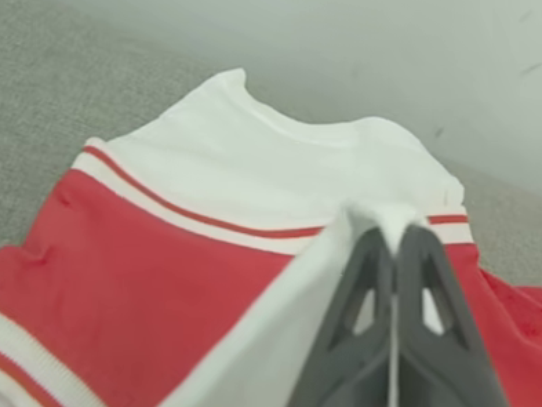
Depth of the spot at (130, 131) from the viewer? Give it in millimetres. 275
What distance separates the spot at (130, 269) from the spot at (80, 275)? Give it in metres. 0.015
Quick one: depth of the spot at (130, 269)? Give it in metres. 0.214
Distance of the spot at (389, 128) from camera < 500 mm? Yes.
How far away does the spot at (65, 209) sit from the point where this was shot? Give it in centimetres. 21.3
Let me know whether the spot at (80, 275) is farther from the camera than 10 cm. Yes.
